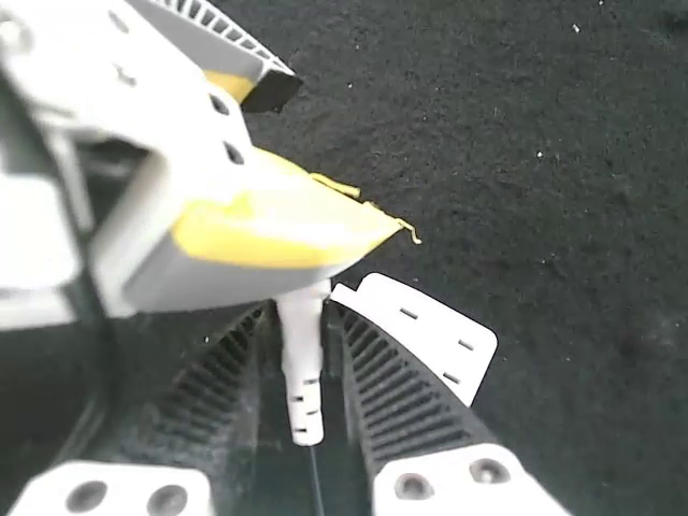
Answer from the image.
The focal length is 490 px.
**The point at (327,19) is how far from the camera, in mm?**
It's roughly 200 millimetres from the lens.

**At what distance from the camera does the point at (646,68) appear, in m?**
It's roughly 0.212 metres from the lens.

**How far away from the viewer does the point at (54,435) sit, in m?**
Close to 0.158 metres.

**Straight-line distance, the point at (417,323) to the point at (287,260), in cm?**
Estimated: 8.5 centimetres.

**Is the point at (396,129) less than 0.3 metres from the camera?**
Yes.

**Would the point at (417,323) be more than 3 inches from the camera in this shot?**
Yes.

